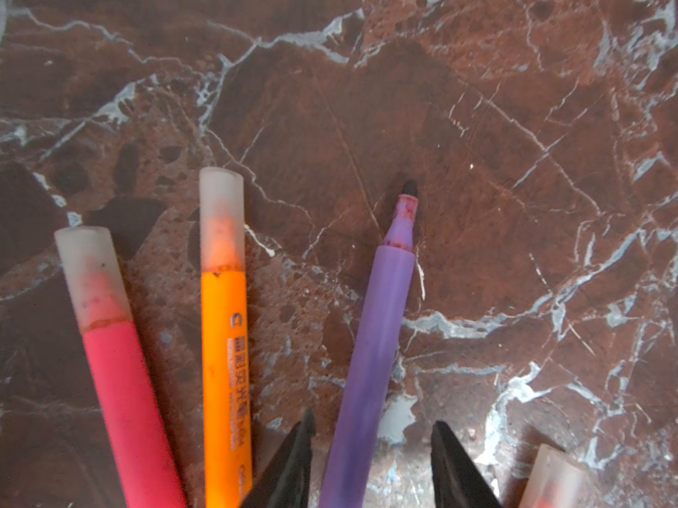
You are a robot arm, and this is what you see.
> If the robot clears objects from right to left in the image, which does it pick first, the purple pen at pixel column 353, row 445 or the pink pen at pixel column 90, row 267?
the purple pen
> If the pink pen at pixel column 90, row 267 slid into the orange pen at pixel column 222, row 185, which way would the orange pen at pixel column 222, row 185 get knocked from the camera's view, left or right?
right
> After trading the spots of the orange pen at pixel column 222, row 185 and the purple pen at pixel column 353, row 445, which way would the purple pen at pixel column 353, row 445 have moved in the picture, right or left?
left
